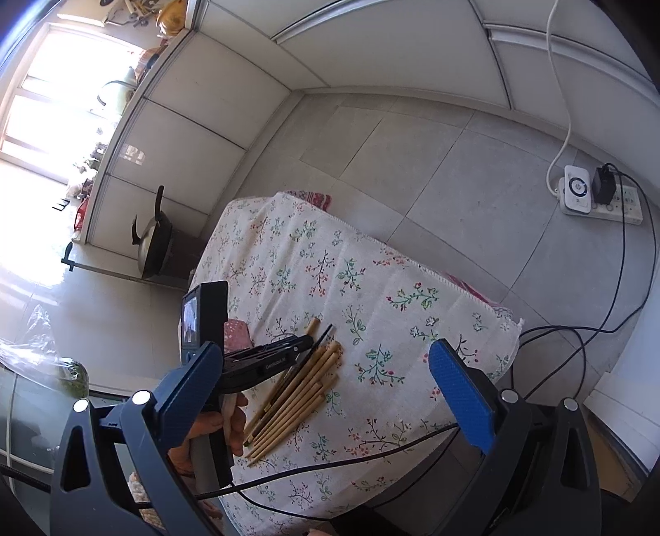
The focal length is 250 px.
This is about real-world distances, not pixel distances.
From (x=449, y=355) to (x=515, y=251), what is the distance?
43.2 cm

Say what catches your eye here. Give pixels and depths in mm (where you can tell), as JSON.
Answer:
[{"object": "black cable", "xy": [330, 466]}, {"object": "dark kettle", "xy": [152, 243], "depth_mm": 884}, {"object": "chopsticks", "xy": [297, 396], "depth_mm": 301}, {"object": "power strip", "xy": [597, 202]}]

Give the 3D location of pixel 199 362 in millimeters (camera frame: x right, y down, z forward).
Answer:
(-50, 36, 88)

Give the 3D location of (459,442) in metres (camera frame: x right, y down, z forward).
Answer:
(0.280, 0.355, 0.390)

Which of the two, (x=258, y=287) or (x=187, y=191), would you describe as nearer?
(x=258, y=287)

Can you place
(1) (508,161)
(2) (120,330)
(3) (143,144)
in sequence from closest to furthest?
(1) (508,161), (2) (120,330), (3) (143,144)

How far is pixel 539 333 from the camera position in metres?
0.322

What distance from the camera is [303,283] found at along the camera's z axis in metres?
0.351

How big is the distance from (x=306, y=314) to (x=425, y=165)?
1.582ft

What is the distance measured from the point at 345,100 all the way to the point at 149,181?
0.985 m

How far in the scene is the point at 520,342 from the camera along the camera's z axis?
34.2 centimetres

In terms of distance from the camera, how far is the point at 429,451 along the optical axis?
0.186 metres

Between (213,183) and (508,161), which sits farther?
(213,183)

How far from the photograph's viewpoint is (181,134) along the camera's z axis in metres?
0.931

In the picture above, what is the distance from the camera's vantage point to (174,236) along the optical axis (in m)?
1.002

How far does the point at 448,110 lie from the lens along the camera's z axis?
1.774 ft

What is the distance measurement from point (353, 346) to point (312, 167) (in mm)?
775

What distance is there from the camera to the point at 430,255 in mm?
508
